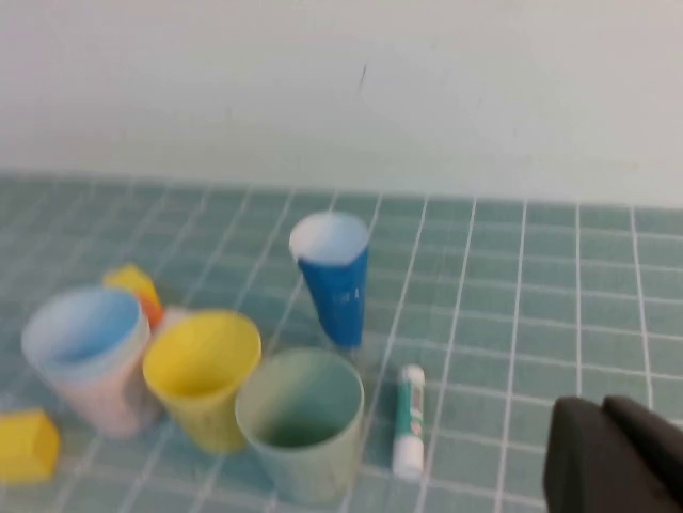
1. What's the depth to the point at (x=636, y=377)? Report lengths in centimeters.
47 centimeters
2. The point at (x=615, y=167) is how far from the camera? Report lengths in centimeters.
59 centimeters
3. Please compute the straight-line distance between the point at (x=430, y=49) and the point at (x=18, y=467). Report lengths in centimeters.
45 centimeters
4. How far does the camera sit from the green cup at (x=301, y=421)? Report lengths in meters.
0.44 meters
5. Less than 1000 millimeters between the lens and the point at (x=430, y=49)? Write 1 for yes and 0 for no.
1
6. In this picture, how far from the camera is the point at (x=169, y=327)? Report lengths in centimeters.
44 centimeters
